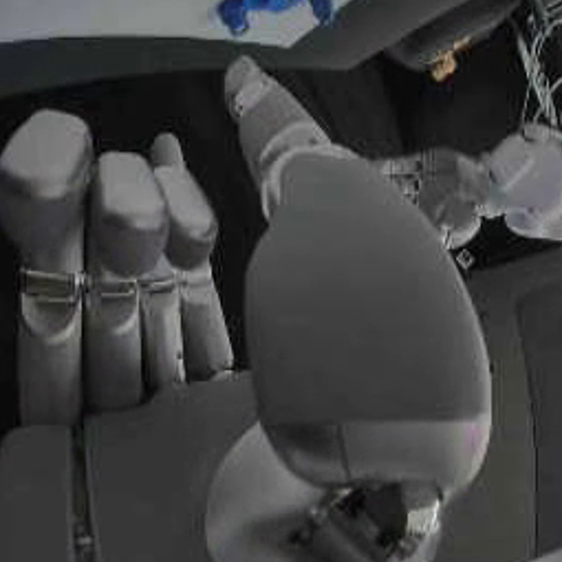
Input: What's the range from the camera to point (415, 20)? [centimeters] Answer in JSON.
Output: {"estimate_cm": 45.3}
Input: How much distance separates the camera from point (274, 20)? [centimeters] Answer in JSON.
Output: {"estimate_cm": 23.2}
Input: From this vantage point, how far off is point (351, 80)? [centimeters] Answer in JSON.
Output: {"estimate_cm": 171.1}
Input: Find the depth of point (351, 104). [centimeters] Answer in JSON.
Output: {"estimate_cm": 162.5}
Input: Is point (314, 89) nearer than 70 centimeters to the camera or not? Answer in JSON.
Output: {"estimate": false}
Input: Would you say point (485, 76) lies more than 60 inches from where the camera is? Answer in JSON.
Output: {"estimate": true}
